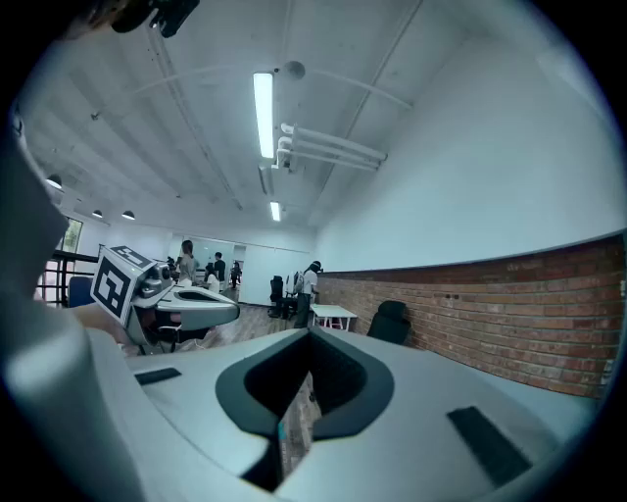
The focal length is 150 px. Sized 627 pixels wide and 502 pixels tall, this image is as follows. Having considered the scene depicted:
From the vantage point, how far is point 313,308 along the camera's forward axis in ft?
7.261

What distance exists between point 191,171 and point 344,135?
11.551 feet

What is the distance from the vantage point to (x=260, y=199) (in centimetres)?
389.2

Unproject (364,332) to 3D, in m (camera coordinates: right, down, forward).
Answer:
(0.650, 1.049, 1.673)

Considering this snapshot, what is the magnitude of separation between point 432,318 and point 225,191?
4887mm

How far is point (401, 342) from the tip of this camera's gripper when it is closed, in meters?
1.273

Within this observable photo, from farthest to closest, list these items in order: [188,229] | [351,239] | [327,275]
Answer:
[188,229] > [327,275] > [351,239]

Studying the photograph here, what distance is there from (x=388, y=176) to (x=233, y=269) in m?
6.046

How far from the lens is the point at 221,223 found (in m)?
4.452

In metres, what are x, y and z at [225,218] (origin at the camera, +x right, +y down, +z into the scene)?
(-2.953, -1.078, 4.488)

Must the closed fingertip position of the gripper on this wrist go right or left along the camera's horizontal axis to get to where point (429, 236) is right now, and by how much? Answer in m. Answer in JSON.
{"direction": "right", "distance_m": 0.840}

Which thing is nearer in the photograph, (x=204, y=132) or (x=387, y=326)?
(x=387, y=326)

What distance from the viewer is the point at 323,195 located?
305.8 centimetres

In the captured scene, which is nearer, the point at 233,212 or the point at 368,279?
the point at 368,279

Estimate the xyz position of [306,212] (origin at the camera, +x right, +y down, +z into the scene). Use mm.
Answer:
(-220, -1121, 4278)

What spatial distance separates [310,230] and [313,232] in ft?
0.385

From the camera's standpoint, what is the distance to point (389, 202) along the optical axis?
1.400 m

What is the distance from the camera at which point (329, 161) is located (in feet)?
5.222

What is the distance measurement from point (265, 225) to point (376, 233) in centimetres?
389.0

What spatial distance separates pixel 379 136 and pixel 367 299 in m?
2.070

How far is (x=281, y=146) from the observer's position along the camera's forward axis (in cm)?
148.2

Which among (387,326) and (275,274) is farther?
(275,274)

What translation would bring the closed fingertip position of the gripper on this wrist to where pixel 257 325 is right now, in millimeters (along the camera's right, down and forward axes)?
(-1214, 1570, 2779)

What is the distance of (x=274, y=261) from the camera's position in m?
4.566

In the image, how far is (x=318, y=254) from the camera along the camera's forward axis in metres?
4.270

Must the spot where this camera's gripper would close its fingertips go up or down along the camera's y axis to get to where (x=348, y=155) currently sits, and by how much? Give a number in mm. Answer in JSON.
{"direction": "up", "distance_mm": 1146}

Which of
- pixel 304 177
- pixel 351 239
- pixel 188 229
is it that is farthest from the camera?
pixel 188 229
